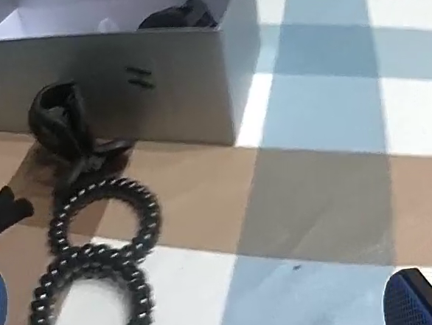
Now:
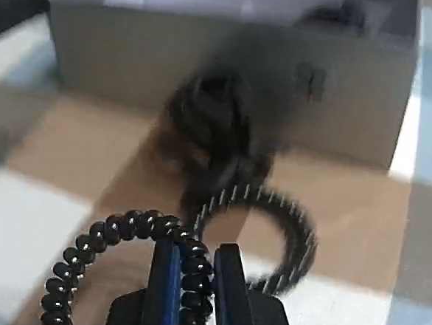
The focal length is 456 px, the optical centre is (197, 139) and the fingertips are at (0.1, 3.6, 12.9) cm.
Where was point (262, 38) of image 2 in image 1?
[99, 48]
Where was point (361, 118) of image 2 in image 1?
[193, 103]
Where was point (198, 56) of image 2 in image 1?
[51, 76]
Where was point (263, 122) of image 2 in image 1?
[107, 122]
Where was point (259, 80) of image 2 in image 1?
[101, 87]
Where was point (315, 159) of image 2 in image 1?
[166, 146]
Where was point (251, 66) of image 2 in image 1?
[92, 77]
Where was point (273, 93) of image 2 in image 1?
[114, 96]
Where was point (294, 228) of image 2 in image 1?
[143, 209]
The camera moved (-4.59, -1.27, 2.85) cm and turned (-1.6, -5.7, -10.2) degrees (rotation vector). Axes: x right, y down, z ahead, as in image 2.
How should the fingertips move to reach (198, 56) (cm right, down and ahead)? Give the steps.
Same point in image 1: (51, 76)
Lens distortion: too large to triangulate
Estimated depth ≈ 19.9 cm
Right of the camera = (x - centre x) × depth / focal length = (198 - 197) × 19.9 / 456 = 0.0 cm
Down from the camera = (y - centre y) × depth / focal length = (56 - 139) × 19.9 / 456 = -3.6 cm
Offset = (right, down, depth) - fingertips = (0.0, -3.6, 19.9) - (0.1, 3.6, 12.9) = (-0.1, -7.2, 7.0) cm
Between the fingers? no
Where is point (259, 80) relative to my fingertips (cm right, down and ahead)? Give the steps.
Same point in image 1: (101, 87)
Lens distortion: small
Corrected for the turn = (101, 87) rotated by (1.6, 5.7, 10.2) degrees = (159, 63)
Shift in x = 159 - 259 = -100 px
Pixels from centre = 159 - 197 = -38 px
Depth = (focal length × move right - pixels from centre × move ahead) / shift = (456 × (-4.59) - (-38) × 2.85) / (-100) = (-2093.04 - (-108.3)) / (-100) = -1984.74 / (-100) = 19.8 cm
Right of the camera = (x - centre x) × depth / focal length = (259 - 197) × 19.8 / 456 = 2.7 cm
Down from the camera = (y - centre y) × depth / focal length = (80 - 139) × 19.8 / 456 = -2.6 cm
Offset = (right, down, depth) - fingertips = (2.7, -2.6, 19.8) - (0.1, 3.6, 12.9) = (2.6, -6.2, 6.9) cm
Between the fingers? no
